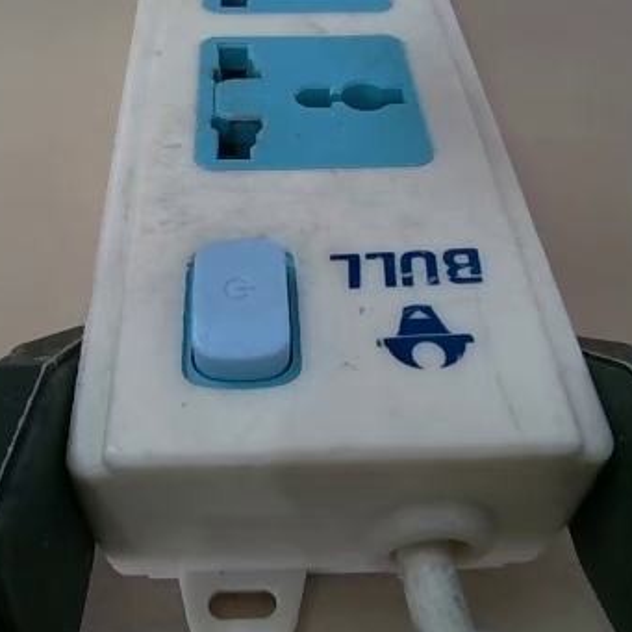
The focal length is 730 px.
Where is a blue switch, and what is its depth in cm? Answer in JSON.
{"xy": [240, 323], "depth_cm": 7.4}
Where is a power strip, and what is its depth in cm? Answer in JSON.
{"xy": [334, 375], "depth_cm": 7.4}
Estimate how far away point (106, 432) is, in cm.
7.0
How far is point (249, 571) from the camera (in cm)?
8.7
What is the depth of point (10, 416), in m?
0.07
